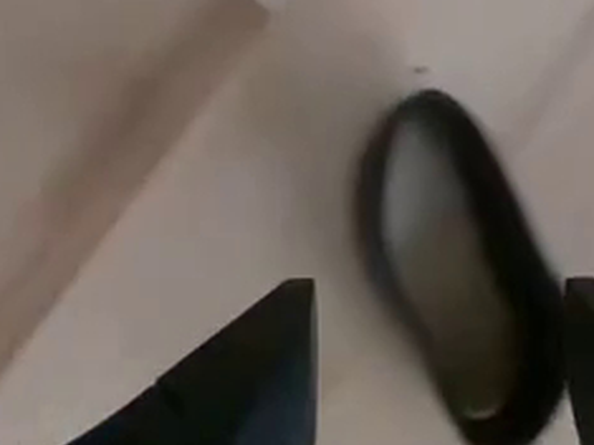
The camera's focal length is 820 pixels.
distance from the surface at [39, 147] to the surface at [345, 360] is roughly 6 centimeters
The surface at [39, 147] appears at a camera distance of 13 centimeters.
Going straight from the surface at [516, 29] to the surface at [319, 135] covers 4 centimeters.
